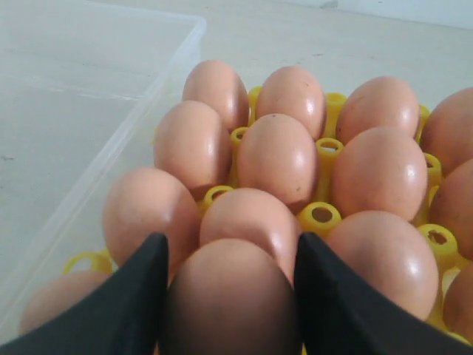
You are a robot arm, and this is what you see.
From the tips of the fingers, how far is it to the yellow tray at (322, 216)? No need to be exact.
I'd put it at 3 inches.

I want to know the distance between the gripper fingertips and the brown egg at (230, 303). No need to be exact.
approx 1 inch

